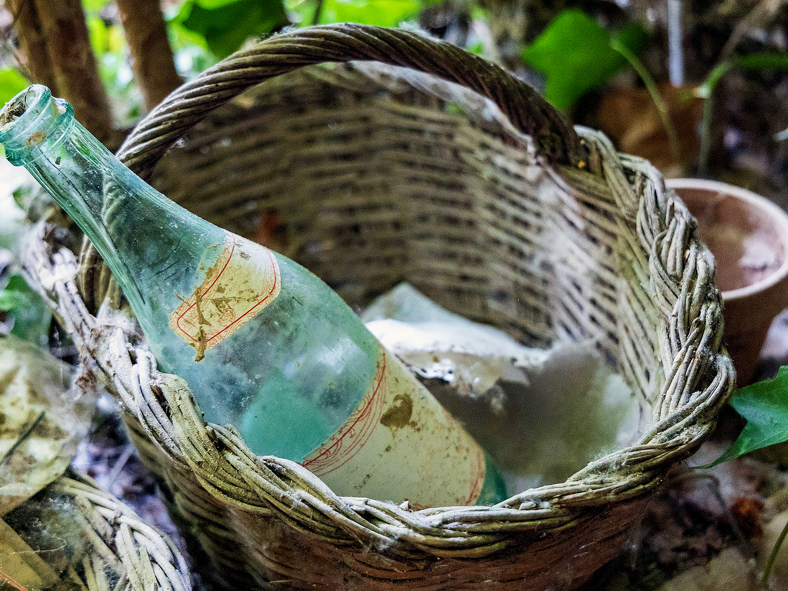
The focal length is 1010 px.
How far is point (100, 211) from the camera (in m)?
0.44
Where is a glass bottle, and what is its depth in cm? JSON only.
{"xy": [252, 330], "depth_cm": 45.3}
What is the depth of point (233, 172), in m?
0.69
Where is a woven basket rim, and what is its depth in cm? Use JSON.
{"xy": [384, 518], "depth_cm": 38.3}
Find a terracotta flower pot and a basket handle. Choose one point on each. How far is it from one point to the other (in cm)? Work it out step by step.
Terracotta flower pot: at (745, 261), depth ≈ 64.7 cm
Basket handle: at (344, 48), depth ≈ 48.7 cm
Offset across the image ≈ 27.1 cm
Depth offset = 64.7 - 48.7 = 16.0 cm
Straight-line distance = √(offset across the image² + depth offset²) = √(27.1² + 16.0²) = 31.5 cm
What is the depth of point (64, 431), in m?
0.53
